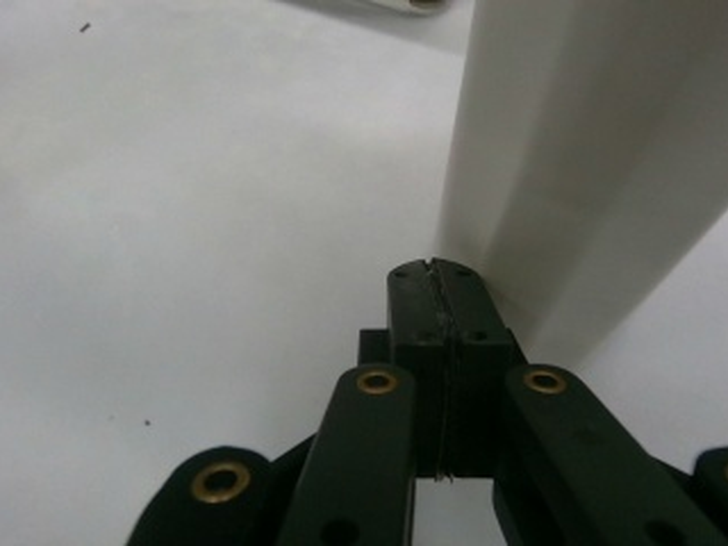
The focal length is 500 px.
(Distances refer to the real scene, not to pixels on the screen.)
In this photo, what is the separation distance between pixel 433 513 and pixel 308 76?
0.156 m

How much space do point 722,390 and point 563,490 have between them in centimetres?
10.1

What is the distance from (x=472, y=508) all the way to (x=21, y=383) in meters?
0.120

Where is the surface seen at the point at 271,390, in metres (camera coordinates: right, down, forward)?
(-0.024, 0.030, 0.130)

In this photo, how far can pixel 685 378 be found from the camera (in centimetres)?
12.6

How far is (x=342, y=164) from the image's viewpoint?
16.7 cm

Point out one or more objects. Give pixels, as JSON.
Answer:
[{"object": "white bottle", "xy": [608, 149]}]

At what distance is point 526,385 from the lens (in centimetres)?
6.9

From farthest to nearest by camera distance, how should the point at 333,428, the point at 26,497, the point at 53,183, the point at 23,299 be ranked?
1. the point at 53,183
2. the point at 23,299
3. the point at 26,497
4. the point at 333,428

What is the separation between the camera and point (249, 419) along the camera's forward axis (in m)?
0.126

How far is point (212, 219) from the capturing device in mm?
158

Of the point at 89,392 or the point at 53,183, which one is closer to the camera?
the point at 89,392

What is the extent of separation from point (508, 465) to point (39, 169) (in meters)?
0.177

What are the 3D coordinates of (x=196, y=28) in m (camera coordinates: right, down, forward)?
(-0.069, -0.102, 0.208)

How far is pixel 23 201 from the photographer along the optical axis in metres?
0.166

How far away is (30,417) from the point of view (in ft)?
0.425

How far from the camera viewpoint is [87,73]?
0.197m

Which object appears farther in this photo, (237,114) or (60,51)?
(60,51)
